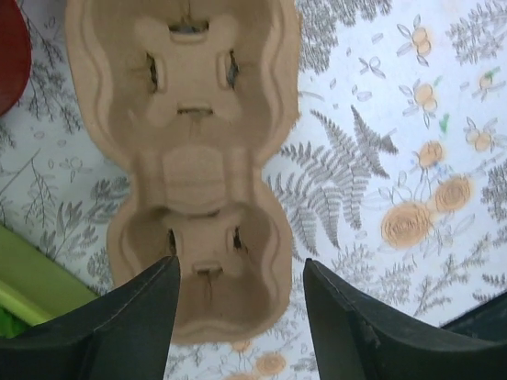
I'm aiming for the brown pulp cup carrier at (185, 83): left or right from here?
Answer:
left
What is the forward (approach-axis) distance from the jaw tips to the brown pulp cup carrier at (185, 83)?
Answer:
119 millimetres
